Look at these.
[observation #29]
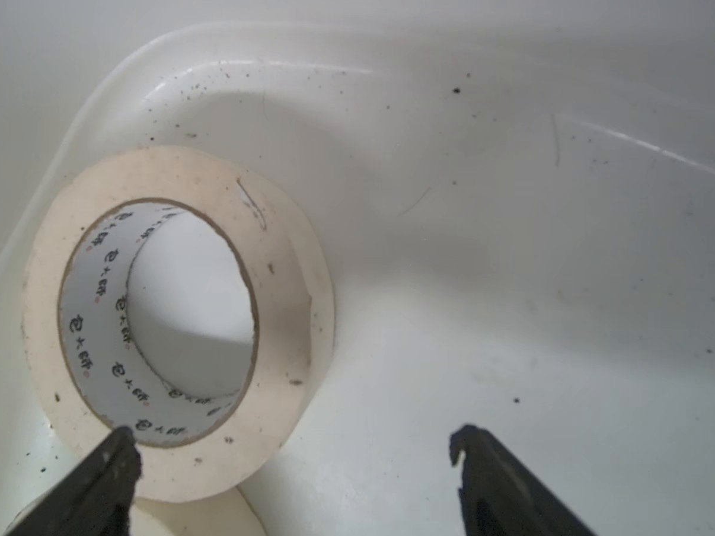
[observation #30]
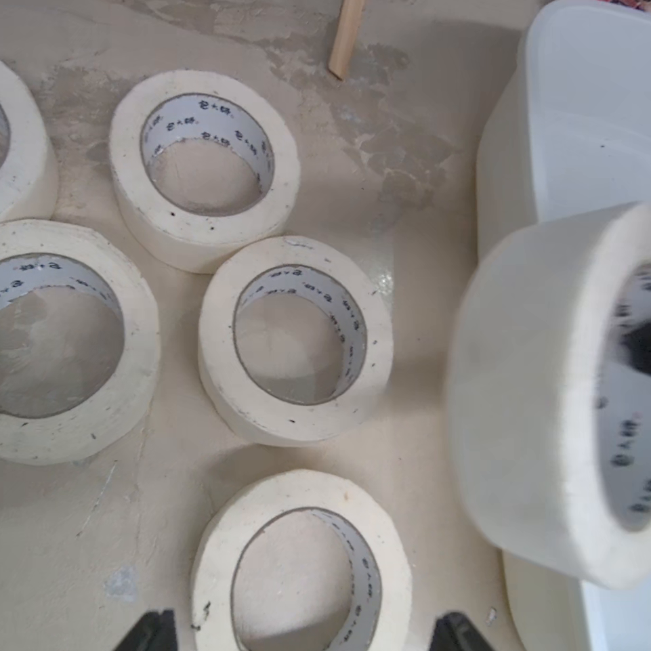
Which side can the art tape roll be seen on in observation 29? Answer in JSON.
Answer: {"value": "left"}
